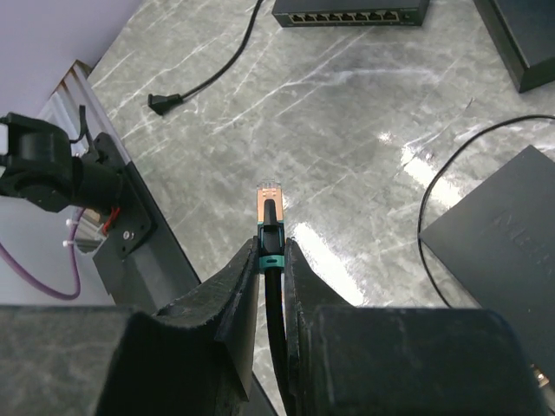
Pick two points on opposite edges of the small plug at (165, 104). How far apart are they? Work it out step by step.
Real size ≈ 3.9 cm
Opposite edges: (148, 105), (179, 104)
Size in the image = √((179 − 148)² + (105 − 104)²) = 31 px
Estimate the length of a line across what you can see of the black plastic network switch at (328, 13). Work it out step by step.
Real size ≈ 15.8 cm
Opposite edges: (272, 13), (425, 13)
Size in the image = 425 − 272 = 153 px
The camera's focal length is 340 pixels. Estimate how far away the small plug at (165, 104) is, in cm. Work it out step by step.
Depth = focal length × real size / size in the image = 340 × 3.9 / 31 = 42.8 cm
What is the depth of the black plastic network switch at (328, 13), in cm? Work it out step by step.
Depth = focal length × real size / size in the image = 340 × 15.8 / 153 = 35.1 cm
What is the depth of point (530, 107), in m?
0.260
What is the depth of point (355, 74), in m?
0.337
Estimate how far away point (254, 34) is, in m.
0.412
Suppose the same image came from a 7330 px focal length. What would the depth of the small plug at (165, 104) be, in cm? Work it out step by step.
Depth = focal length × real size / size in the image = 7330 × 3.9 / 31 = 922.2 cm
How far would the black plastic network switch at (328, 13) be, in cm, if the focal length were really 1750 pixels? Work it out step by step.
Depth = focal length × real size / size in the image = 1750 × 15.8 / 153 = 180.7 cm
